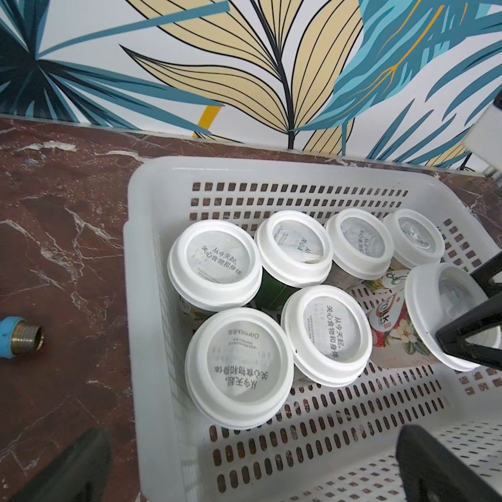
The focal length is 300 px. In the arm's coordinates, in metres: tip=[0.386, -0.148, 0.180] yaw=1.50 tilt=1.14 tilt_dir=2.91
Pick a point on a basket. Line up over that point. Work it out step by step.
Basket: at (140, 261)
Where the gripper would land: (180, 477)
Error right in the image ≈ -0.052 m
Error up in the image ≈ 0.097 m
Image right, in the arm's axes = (cos(yaw), sin(yaw)) = (cos(1.50), sin(1.50)) = (0.071, 0.997)
Image up, in the arm's axes = (-sin(yaw), cos(yaw)) = (-0.997, 0.071)
Move = error right × image right + error up × image up = -0.052 × (0.071, 0.997) + 0.097 × (-0.997, 0.071) = (-0.100, -0.045) m
Target = tip + move = (0.386, -0.148) + (-0.100, -0.045) = (0.286, -0.193) m
Length of the move = √((-0.100)² + (-0.045)²) = 0.110 m
Already lined up (within 0.02 m)? 0.110 ≥ 0.02, so no
